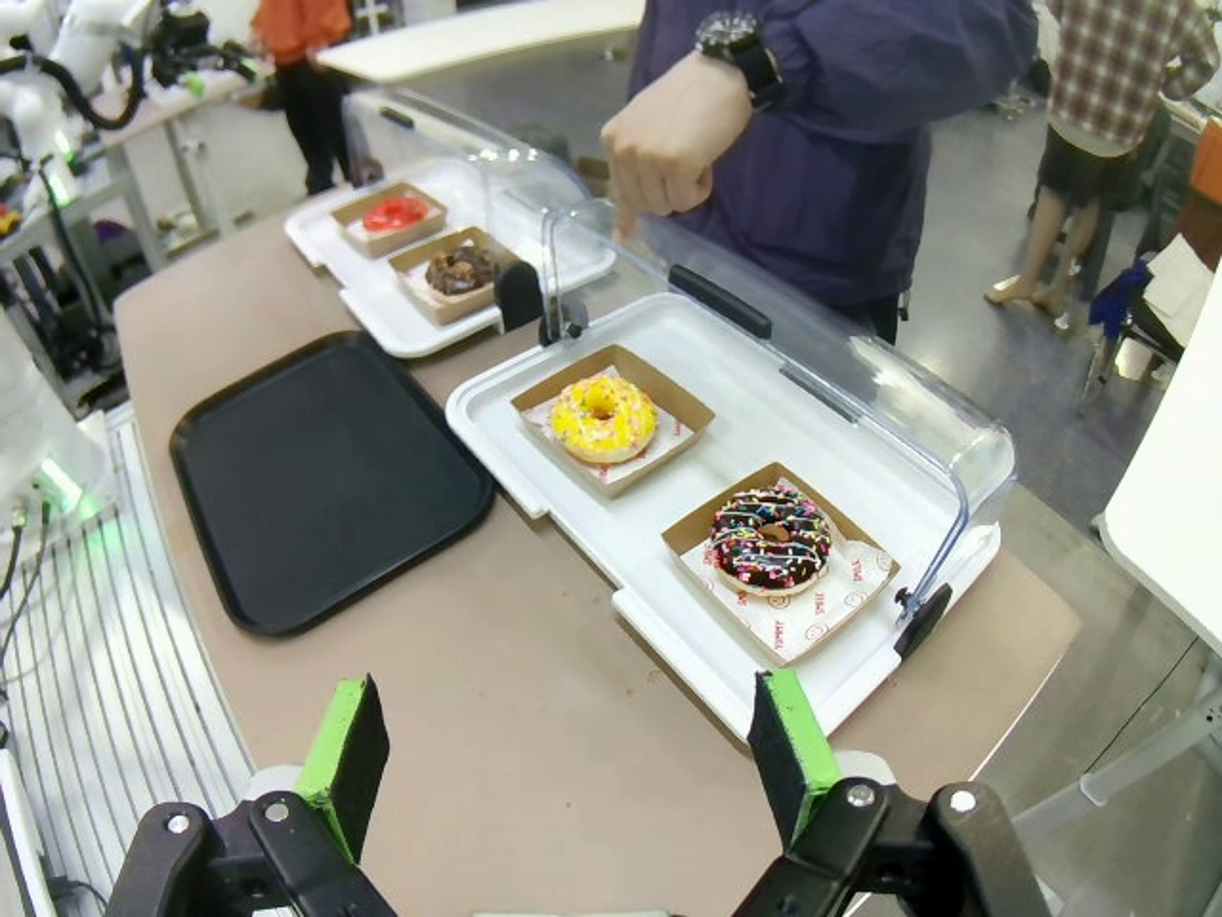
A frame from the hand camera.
**Question:** how wide the yellow donut is, in m?
**Answer:** 0.093 m

